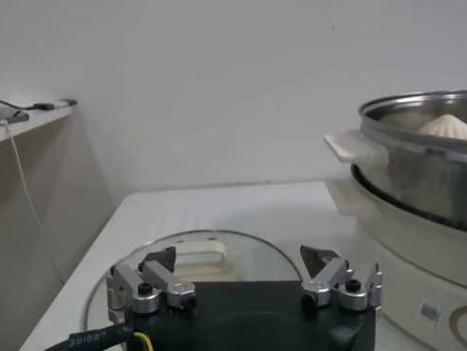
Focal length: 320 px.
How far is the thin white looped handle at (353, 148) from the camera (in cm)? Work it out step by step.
Real span: about 5.4 cm
Opposite edges: (330, 148), (386, 148)
Span in the image = 386 - 330 = 56 px
Depth = focal length * real span / span in the image = 320 * 5.4 / 56 = 30.9 cm
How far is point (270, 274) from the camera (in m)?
0.439
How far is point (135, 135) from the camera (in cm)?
71.1
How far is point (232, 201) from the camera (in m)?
0.664
